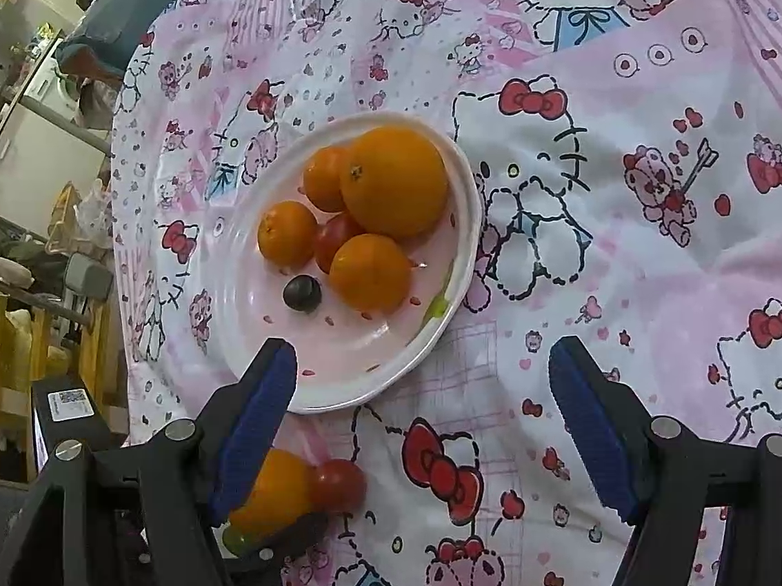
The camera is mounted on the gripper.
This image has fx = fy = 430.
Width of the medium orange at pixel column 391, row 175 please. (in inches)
2 in
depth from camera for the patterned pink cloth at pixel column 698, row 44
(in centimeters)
18 cm
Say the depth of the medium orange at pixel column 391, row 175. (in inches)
9 in
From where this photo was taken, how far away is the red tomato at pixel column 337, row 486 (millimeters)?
198 mm
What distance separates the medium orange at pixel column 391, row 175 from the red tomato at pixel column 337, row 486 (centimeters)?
17 cm
